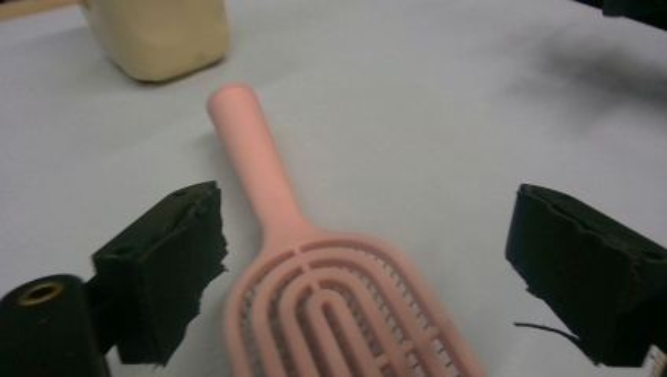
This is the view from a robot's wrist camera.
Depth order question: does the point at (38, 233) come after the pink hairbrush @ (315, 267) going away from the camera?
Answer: yes
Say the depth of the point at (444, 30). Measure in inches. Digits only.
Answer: 13.8
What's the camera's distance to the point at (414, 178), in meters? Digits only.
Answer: 0.212
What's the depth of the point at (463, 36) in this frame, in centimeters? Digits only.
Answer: 34.4
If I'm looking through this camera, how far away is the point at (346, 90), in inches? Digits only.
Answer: 10.6
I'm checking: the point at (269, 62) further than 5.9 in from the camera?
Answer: yes
